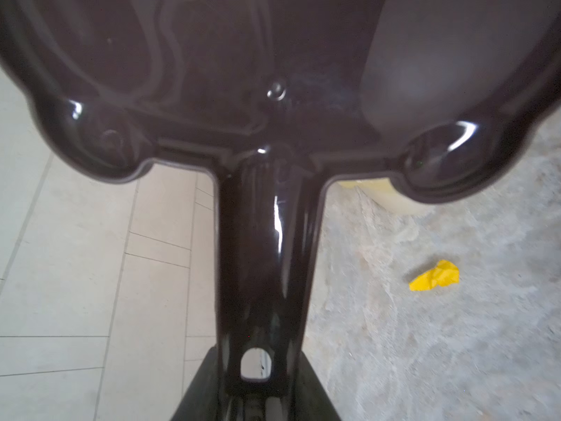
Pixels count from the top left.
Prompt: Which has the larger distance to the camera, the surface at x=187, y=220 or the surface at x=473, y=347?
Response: The surface at x=187, y=220.

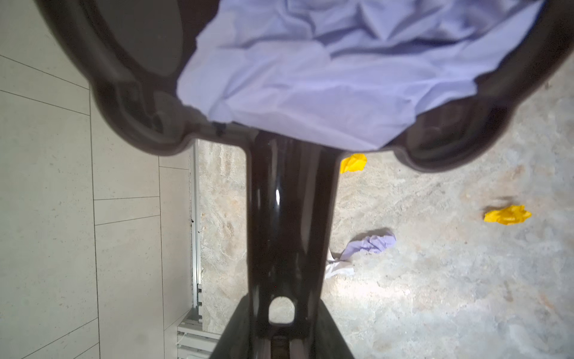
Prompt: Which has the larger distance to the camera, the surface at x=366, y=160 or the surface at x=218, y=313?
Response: The surface at x=218, y=313.

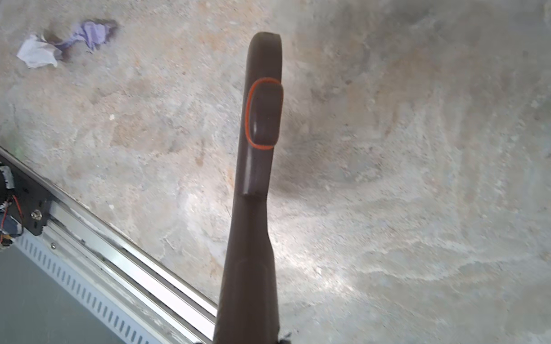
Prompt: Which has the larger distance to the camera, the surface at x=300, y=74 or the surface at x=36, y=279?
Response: The surface at x=36, y=279.

